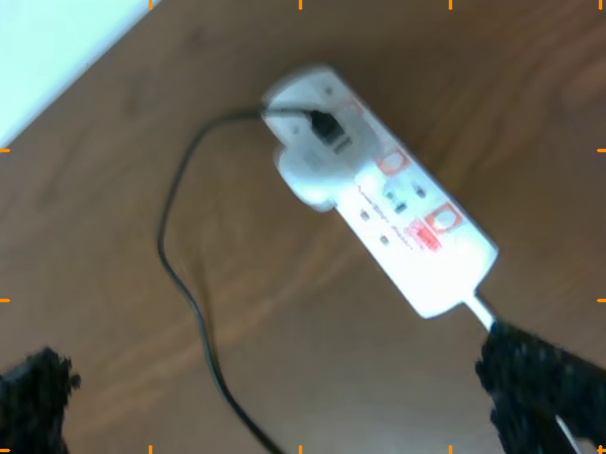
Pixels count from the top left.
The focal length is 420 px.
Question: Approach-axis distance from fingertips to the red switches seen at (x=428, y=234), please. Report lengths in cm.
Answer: 18.2 cm

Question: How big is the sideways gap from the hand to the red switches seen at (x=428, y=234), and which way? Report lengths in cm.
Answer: 11.5 cm to the right

